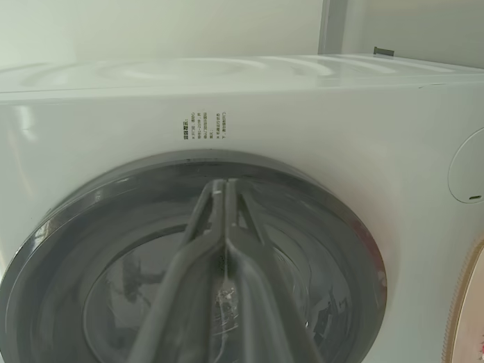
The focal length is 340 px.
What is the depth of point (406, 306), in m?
0.519
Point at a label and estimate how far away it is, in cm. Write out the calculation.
Location: (203, 126)
Opposite edges: (182, 125), (227, 125)
Apparent size = 227 − 182 = 45 px
Actual size ≈ 4.7 cm
Distance = focal length × actual size / apparent size = 340 × 4.7 / 45 = 35.5 cm
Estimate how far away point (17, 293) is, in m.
0.371
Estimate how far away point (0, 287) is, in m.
0.373
